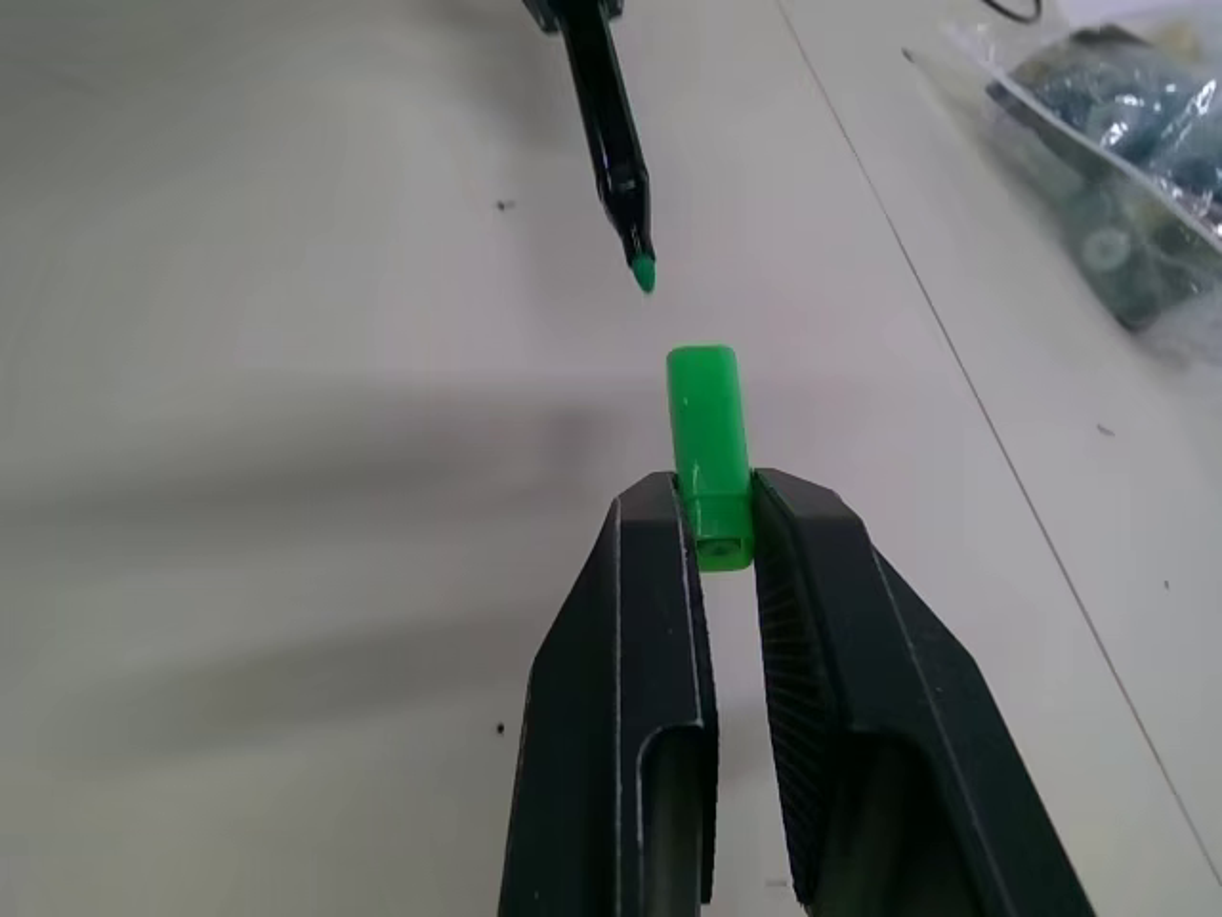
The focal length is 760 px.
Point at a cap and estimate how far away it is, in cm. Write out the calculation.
Location: (707, 446)
Edge pixels: (697, 346), (726, 570)
Apparent span = sqrt((726 - 697)^2 + (570 - 346)^2) = 226 px
Real span ≈ 3.2 cm
Depth = focal length * real span / apparent span = 760 * 3.2 / 226 = 10.8 cm
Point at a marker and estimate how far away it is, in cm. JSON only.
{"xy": [608, 134], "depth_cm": 17.9}
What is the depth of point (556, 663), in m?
0.066
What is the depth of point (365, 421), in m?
0.168
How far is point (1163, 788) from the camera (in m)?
0.259
